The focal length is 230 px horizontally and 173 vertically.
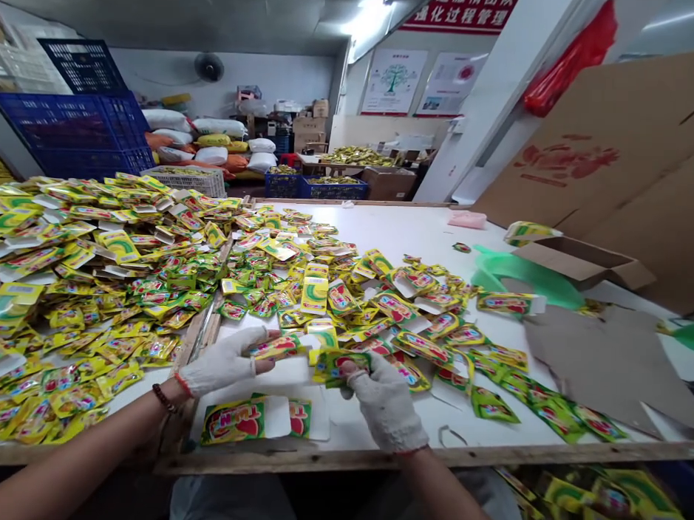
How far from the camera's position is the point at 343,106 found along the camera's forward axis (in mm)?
3823

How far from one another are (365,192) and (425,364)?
8.939 feet

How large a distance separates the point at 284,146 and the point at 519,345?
4887 millimetres

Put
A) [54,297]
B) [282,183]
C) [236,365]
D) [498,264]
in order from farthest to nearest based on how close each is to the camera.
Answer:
1. [282,183]
2. [498,264]
3. [54,297]
4. [236,365]

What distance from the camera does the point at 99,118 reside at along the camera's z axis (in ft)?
3.738

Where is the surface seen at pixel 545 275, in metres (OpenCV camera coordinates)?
(0.533, 0.058, 0.819)

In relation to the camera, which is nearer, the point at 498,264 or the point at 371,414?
the point at 371,414

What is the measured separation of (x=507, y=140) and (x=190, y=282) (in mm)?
1521

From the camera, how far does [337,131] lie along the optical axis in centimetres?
436.5

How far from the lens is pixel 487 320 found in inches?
25.83

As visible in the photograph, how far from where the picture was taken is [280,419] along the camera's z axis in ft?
0.989

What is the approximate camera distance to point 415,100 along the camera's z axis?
13.011 feet

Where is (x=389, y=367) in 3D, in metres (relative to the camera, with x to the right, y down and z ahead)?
(0.049, 0.183, 0.322)

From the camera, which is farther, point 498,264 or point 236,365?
point 498,264

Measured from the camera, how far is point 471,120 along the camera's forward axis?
1.383 meters

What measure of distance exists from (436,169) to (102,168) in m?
2.520

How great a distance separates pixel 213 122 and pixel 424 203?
11.947 ft

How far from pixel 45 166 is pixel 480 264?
3083 millimetres

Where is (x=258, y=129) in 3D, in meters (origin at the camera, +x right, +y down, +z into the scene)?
(-1.686, -3.321, 4.147)

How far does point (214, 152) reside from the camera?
289.1cm

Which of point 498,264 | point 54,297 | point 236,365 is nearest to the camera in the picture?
point 236,365

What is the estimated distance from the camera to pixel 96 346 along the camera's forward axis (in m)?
0.322
